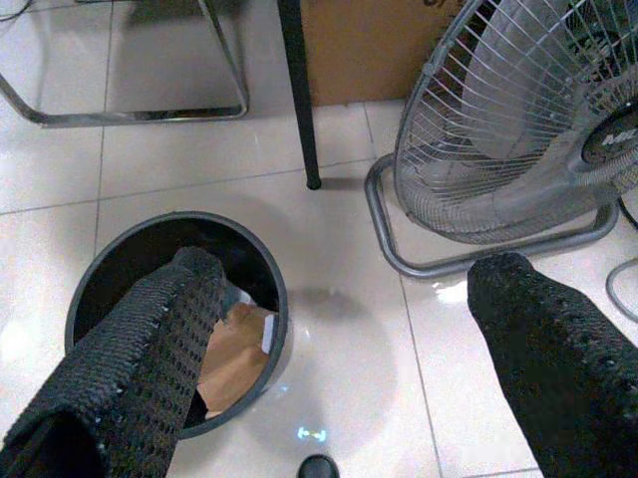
Q1. Now find how far point 569,84 is from point 469,463. Answer in cm. Number only.
A1. 55.4

Q2. For this image, determine the depth of point 397,273. Answer in cm. Number only.
A2. 71.9

Q3. Is the distance from the camera to point 469,463 smaller than the distance from the camera to point 569,92? (Y/N)
A3. N.

Q4. Estimate the distance that separates point 129,191 and point 569,92. Answer in cm. Number only.
A4. 76.3

Q5. What's the distance from my viewpoint to point 569,84 (cm)? Number only.
A5. 37.3

Q6. How far does point 397,273 sit from point 46,66 (cm)? Number only.
A6. 92.5

Q7. Can you tell how far point 75,92 is from the camera (cm)? Number only.
A7. 89.4

